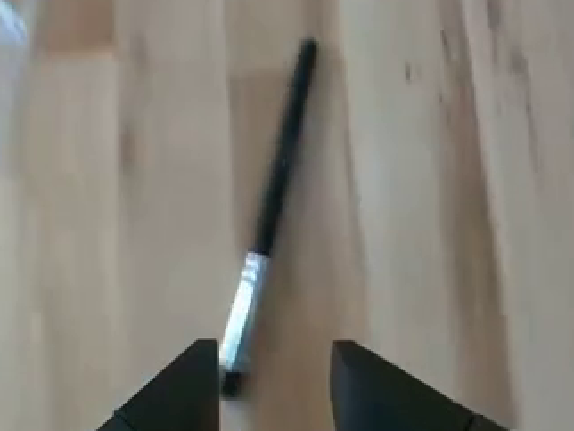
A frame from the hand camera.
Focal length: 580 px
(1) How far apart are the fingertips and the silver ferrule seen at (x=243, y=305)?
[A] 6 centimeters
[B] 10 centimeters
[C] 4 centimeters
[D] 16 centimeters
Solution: B
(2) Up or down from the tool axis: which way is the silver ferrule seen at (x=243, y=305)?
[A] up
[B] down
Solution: B
